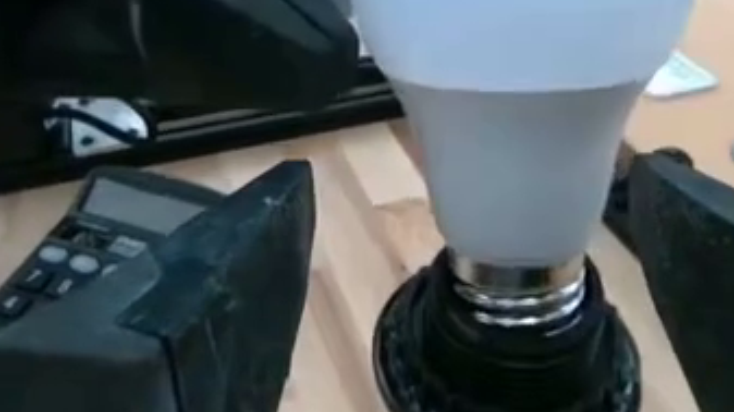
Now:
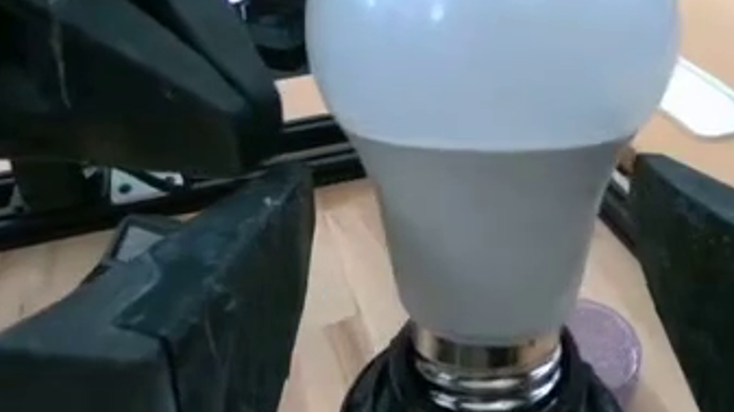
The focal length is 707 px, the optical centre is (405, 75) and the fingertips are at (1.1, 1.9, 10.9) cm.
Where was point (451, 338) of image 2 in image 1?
[489, 262]
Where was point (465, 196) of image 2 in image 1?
[502, 133]
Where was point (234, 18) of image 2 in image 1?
out of view
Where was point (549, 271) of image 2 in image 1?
[578, 200]
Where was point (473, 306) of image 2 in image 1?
[511, 231]
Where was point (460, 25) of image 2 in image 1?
out of view
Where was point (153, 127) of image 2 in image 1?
[234, 67]
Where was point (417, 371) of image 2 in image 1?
[455, 292]
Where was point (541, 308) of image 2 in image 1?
[571, 232]
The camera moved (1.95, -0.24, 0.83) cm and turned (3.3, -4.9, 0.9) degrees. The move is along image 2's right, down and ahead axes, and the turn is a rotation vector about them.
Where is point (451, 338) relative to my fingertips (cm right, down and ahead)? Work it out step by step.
Match in image 1: (489, 262)
Lens distortion: small
With the camera's turn undone = (489, 262) rotated by (-3.3, 4.9, -0.9) degrees = (556, 307)
Shift in x = 556 - 451 = 105 px
Pixels from centre = 556 - 405 = 151 px
Depth = (focal length * move right - pixels from centre * move ahead) / shift = (707 * 1.95 - 151 * 0.83) / 105 = (1378.65 - 125.33) / 105 = 1253.32 / 105 = 11.9 cm
Right of the camera = (x - centre x) * depth / focal length = (451 - 405) * 11.9 / 707 = 0.8 cm
Down from the camera = (y - centre y) * depth / focal length = (338 - 75) * 11.9 / 707 = 4.4 cm
Offset = (right, down, depth) - fingertips = (0.8, 4.4, 11.9) - (1.1, 1.9, 10.9) = (-0.3, 2.5, 1.0) cm
If I closed now, would that point be between the fingertips? no
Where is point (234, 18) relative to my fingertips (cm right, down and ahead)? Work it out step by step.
Match in image 1: out of view, so can't triangulate
Depth by eye ~ 11.2 cm
Right of the camera = (x - centre x) * depth / focal length = (234 - 405) * 11.2 / 707 = -2.7 cm
Down from the camera = (y - centre y) * depth / focal length = (18 - 75) * 11.2 / 707 = -0.9 cm
Offset = (right, down, depth) - fingertips = (-2.7, -0.9, 11.2) - (1.1, 1.9, 10.9) = (-3.8, -2.8, 0.3) cm
If I closed now, would that point be between the fingertips? no
